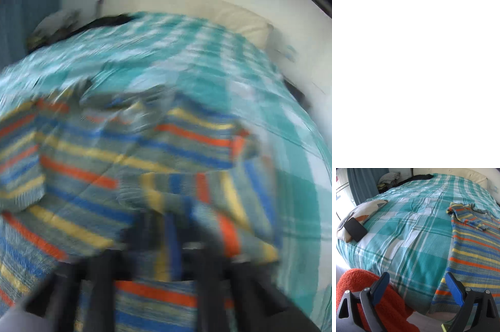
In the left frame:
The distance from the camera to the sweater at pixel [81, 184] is 131 mm.
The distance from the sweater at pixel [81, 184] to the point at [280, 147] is 285 mm.
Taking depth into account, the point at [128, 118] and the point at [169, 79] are 139 mm apart.
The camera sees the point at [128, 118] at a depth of 190 mm.
